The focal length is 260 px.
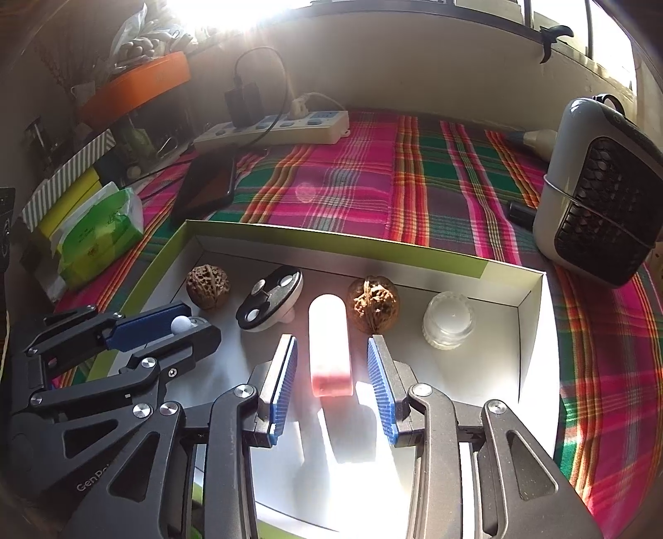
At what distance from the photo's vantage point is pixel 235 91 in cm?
27.6

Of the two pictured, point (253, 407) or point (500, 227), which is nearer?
point (253, 407)

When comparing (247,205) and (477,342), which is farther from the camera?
(247,205)

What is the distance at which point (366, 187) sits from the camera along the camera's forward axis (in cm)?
21.9

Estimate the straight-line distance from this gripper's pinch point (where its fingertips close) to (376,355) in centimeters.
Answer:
3.4

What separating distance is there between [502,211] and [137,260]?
0.36m

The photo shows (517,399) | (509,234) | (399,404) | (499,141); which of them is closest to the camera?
(399,404)

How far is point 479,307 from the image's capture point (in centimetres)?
13.3

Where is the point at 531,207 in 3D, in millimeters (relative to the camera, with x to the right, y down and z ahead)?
(184, -64, 172)

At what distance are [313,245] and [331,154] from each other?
17.5cm

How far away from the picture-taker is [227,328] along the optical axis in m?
0.15

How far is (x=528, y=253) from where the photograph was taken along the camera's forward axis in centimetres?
15.4

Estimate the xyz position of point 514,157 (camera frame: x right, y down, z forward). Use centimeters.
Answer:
(25.1, -16.4, 25.0)

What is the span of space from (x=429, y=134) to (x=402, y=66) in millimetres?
148

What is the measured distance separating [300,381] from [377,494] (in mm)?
72

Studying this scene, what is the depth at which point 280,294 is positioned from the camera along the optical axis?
13.0 cm

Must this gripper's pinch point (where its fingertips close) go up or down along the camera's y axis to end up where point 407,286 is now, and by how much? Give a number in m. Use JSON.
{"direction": "up", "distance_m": 0.032}

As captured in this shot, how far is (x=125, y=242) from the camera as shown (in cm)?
21.0

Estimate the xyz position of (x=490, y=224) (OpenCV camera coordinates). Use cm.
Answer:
(13.1, -4.3, 17.4)

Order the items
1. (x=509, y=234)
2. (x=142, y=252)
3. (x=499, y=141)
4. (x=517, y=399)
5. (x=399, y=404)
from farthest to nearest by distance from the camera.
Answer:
(x=499, y=141) > (x=142, y=252) > (x=509, y=234) > (x=517, y=399) > (x=399, y=404)

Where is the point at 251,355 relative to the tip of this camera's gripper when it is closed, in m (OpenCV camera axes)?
(-0.045, 0.008, 0.007)

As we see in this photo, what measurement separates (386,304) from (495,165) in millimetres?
256

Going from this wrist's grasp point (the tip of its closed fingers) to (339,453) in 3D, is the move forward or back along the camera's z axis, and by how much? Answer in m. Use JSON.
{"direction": "back", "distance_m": 0.029}

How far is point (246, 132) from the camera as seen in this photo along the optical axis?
312 mm

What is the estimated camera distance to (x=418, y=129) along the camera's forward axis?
0.31m

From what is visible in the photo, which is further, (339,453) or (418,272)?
(418,272)

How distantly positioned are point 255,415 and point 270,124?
0.36 m
